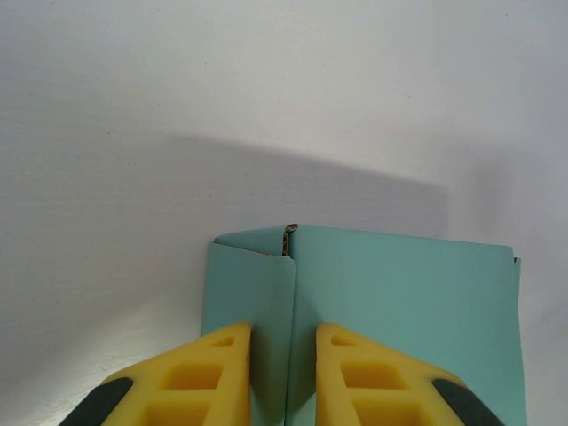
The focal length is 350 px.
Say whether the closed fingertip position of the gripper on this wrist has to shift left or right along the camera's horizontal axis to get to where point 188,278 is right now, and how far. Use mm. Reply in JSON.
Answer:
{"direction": "left", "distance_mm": 33}

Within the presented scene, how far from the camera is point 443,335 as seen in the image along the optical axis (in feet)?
0.420

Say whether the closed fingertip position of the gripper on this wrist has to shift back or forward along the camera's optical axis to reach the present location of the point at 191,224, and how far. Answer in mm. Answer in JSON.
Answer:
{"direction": "forward", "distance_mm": 24}

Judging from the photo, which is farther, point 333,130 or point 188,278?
point 333,130

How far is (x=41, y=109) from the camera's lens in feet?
0.296

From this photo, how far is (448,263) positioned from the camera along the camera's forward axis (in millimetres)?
135

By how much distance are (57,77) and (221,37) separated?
0.056m

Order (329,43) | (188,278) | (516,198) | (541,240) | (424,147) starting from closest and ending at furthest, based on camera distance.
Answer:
(188,278) < (329,43) < (424,147) < (516,198) < (541,240)

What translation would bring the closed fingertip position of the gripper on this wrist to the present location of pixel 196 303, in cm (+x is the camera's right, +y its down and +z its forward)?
(-3.1, -0.3, 2.6)

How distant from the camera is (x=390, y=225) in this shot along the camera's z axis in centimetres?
18.8

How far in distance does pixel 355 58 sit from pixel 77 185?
0.135 metres

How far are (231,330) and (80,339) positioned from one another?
0.047m

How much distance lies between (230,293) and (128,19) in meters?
0.087

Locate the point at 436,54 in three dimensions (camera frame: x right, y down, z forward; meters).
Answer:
(0.096, -0.098, 0.214)

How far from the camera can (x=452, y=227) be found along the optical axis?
0.232 m

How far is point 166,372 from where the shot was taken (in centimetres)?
6.6

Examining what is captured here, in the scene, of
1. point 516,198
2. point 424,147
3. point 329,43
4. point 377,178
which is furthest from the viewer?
point 516,198

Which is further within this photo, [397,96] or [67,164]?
[397,96]

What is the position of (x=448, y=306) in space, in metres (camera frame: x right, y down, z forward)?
(0.064, 0.035, 0.131)

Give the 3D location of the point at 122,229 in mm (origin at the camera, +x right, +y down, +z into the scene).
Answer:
(-47, 5, 104)

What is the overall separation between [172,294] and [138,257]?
0.056ft

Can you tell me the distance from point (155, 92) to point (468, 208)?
0.732ft

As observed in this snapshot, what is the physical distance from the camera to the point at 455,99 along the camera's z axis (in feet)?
0.757

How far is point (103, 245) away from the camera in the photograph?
10.0 centimetres

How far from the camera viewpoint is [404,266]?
0.380 feet

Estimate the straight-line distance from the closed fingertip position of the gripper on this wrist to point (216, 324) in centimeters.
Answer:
2.7

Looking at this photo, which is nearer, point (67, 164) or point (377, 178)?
point (67, 164)
